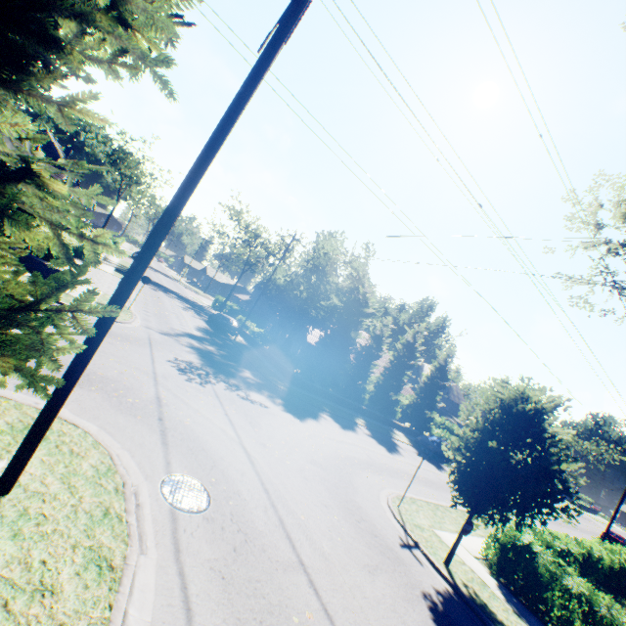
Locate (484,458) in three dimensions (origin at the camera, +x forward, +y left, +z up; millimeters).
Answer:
(9805, -5377, -4550)

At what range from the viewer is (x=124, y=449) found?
6.91m

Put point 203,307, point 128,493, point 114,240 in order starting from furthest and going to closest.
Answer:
point 114,240, point 203,307, point 128,493

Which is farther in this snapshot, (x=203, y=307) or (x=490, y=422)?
(x=203, y=307)

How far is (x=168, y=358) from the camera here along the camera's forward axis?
14.5 m

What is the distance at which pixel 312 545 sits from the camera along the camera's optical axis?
23.9 feet

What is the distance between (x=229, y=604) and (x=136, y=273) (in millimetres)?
5261

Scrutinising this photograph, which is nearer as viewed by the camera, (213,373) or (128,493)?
(128,493)

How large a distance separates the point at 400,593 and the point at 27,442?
828cm

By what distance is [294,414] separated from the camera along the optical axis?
17.1m

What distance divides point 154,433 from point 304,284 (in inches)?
1019

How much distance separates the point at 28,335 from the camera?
2.80 metres

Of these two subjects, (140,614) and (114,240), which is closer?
(140,614)

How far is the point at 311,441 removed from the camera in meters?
14.2

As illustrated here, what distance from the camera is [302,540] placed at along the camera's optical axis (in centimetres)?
726

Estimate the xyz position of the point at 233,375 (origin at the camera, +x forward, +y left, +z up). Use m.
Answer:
(17.95, 4.57, -3.56)

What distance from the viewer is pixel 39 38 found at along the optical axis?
216cm

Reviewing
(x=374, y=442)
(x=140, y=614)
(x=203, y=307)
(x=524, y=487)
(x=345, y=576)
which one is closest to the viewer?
(x=140, y=614)

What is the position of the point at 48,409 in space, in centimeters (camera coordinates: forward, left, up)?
(450, 380, -139)

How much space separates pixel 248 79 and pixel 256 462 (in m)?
9.51

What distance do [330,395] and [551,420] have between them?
708 inches

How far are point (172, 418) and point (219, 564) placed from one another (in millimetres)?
4894

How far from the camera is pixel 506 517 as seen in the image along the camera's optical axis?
8711 mm
